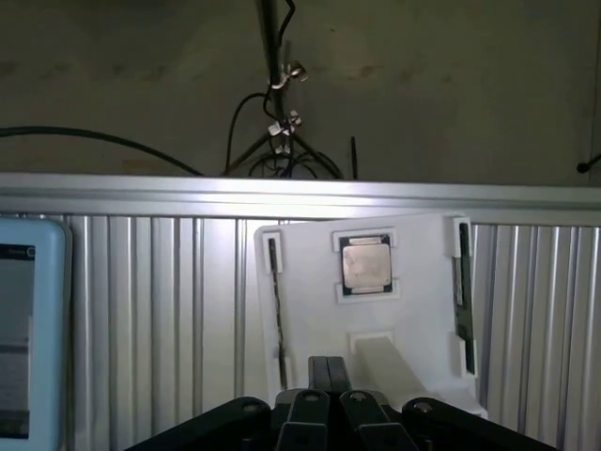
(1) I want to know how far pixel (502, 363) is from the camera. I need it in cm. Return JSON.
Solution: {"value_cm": 35.9}
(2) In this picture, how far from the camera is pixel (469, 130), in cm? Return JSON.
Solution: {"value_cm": 121.5}
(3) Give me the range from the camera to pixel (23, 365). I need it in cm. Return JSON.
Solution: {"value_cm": 30.8}
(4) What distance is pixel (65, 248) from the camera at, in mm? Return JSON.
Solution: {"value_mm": 309}
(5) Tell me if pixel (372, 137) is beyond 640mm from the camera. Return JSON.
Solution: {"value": true}
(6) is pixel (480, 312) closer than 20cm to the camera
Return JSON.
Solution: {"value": false}
